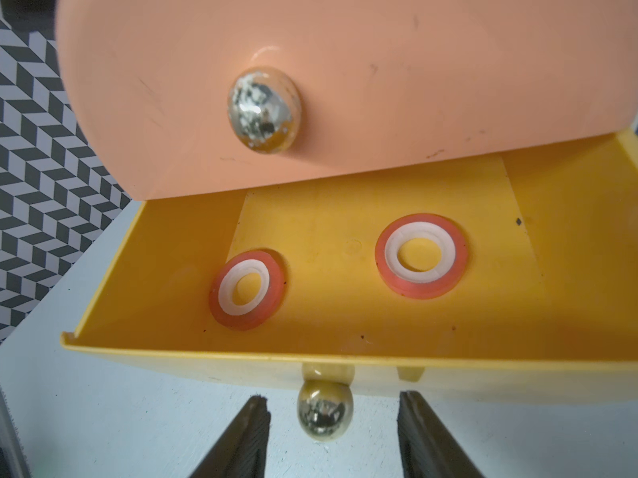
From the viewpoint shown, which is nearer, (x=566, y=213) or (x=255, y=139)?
(x=255, y=139)

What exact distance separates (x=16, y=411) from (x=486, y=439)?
516mm

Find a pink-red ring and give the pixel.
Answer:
(247,290)

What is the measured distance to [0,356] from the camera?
0.376 metres

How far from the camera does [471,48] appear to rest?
0.222 ft

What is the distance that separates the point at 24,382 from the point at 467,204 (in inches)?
21.64

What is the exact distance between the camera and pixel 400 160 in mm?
91

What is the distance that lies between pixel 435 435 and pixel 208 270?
16.2cm

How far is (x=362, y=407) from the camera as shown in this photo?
216 millimetres

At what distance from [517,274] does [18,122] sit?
0.644 metres

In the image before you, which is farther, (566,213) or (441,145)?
(566,213)

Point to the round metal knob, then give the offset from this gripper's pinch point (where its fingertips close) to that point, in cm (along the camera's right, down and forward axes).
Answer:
[324, 409], offset (0.0, 0.6, 0.7)

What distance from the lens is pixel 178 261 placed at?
6.54 inches

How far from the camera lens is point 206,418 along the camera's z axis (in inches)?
9.62

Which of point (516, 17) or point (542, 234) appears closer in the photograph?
point (516, 17)

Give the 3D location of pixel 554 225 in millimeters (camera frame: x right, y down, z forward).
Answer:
(110, -6, 129)

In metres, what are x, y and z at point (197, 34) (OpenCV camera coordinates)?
(-0.032, -0.051, 0.072)

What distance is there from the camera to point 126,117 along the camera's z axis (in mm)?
94

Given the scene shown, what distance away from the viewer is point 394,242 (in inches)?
6.41
